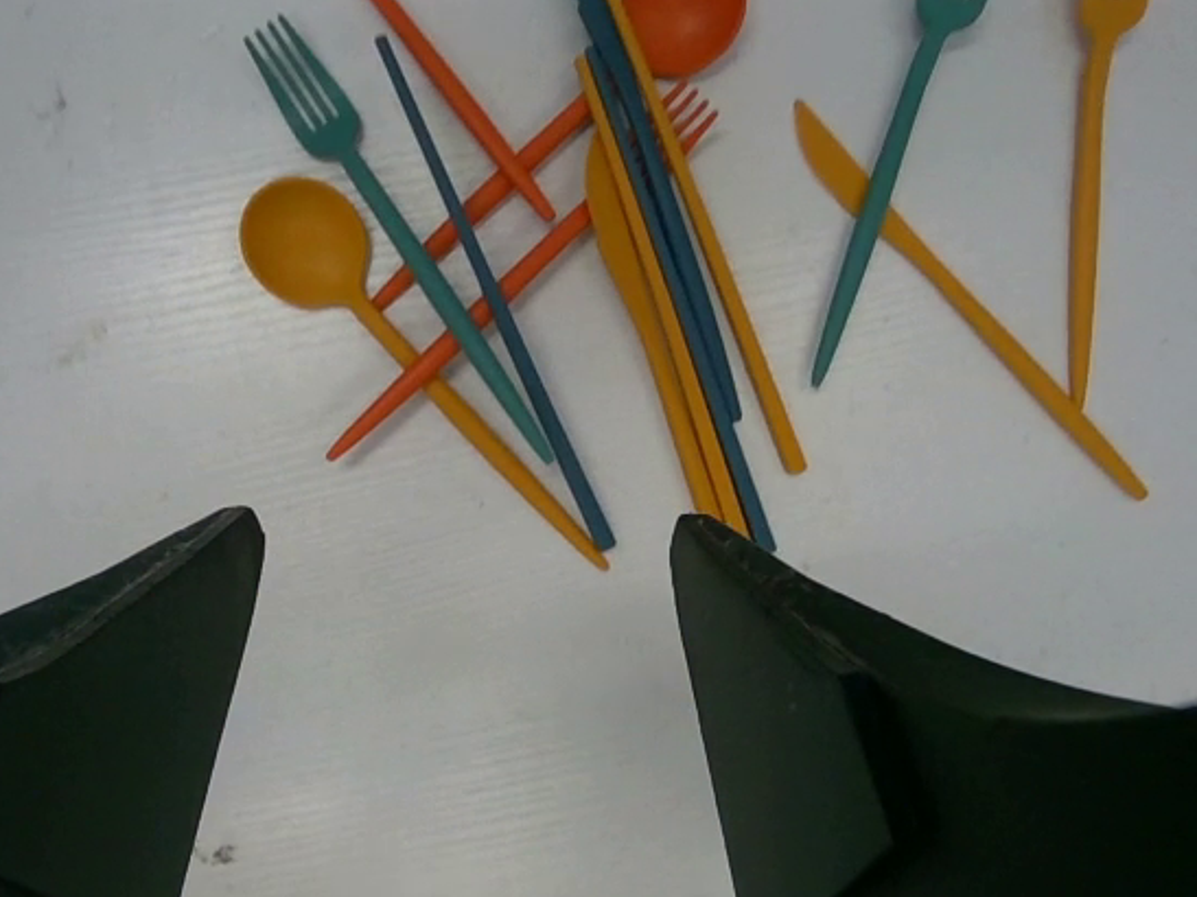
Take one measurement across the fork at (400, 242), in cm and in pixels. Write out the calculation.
Real span ≈ 16.4 cm
Edges: (268, 30), (512, 422)
Span in the image = sqrt((512 - 268)^2 + (422 - 30)^2) = 462 px
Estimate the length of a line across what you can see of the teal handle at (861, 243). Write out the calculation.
Real span ≈ 13.0 cm
Edges: (813, 383), (934, 33)
Span in the image = sqrt((934 - 813)^2 + (383 - 33)^2) = 370 px
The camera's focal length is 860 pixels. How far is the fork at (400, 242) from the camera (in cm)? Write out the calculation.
Depth = focal length * real span / span in the image = 860 * 16.4 / 462 = 30.5 cm
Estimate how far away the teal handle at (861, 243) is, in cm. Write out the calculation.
Depth = focal length * real span / span in the image = 860 * 13.0 / 370 = 30.2 cm
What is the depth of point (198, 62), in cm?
30.2
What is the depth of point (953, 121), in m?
0.306
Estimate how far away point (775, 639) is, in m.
0.095
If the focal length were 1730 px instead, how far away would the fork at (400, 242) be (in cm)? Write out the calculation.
Depth = focal length * real span / span in the image = 1730 * 16.4 / 462 = 61.4 cm
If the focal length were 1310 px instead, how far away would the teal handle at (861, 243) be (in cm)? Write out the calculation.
Depth = focal length * real span / span in the image = 1310 * 13.0 / 370 = 46.0 cm
